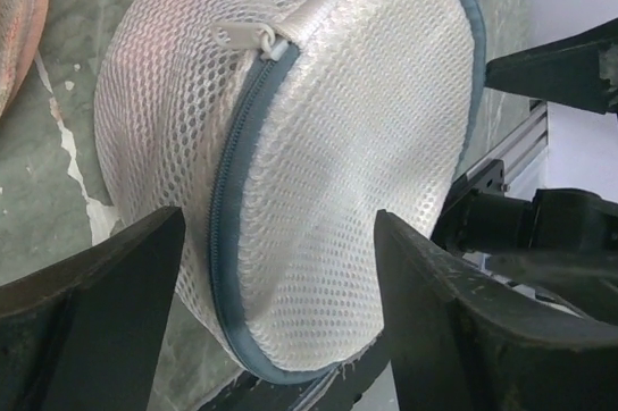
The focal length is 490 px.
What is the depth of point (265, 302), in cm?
15.2
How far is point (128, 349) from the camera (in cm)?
10.2
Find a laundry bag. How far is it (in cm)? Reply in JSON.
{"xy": [290, 77], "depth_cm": 12.6}
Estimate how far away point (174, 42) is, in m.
0.165
